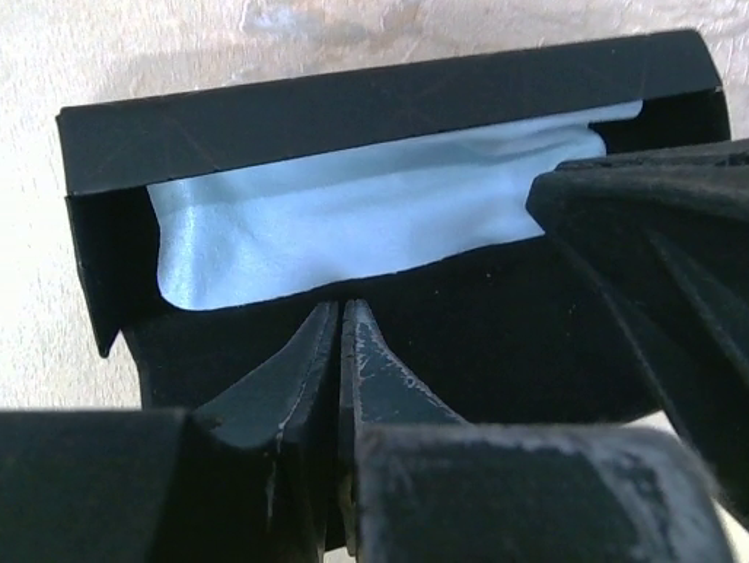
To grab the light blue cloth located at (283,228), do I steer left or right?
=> Easy: left.
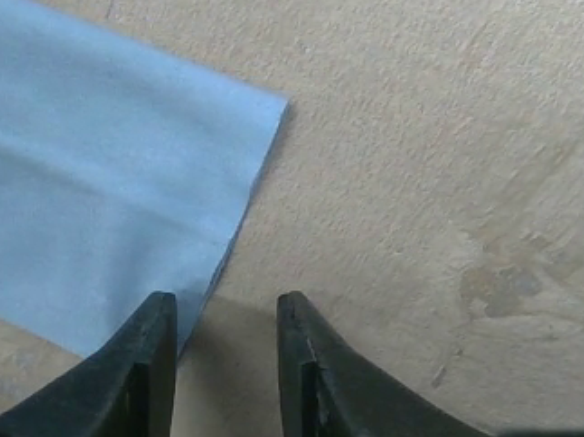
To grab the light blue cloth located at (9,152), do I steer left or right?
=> Easy: left.
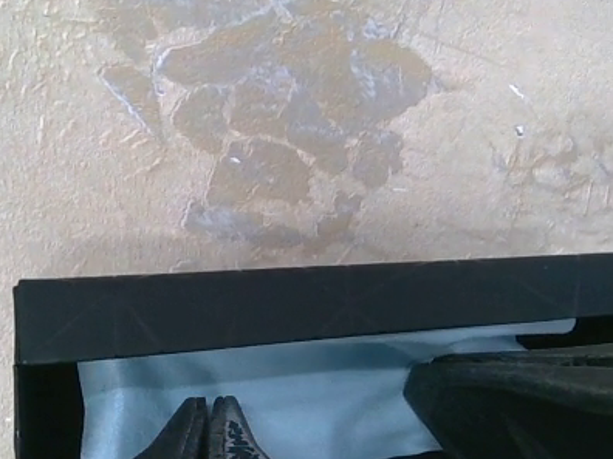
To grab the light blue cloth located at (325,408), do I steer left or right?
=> Easy: right.
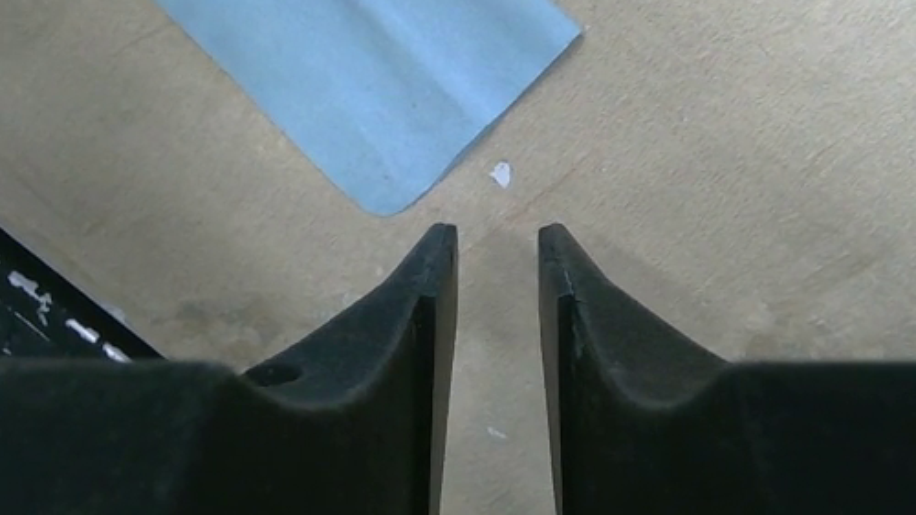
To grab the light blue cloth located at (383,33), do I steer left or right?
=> Easy: left.
